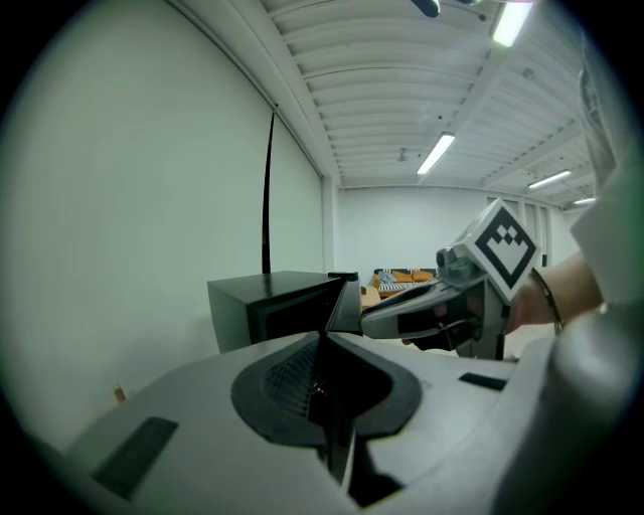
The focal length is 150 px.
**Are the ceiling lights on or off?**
The ceiling lights are on.

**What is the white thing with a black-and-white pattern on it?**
A tracking marker on a gripper

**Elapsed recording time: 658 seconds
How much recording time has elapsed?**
The elapsed recording time is 658 seconds.

**What is the depth value of the spot at pixel <282, 158>? Round it.**
139 cm.

**Are the camera and the spot located at <267, 308> separated by more than 50 cm? (yes/no)**
No.

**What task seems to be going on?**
Handling a dark box with grippers

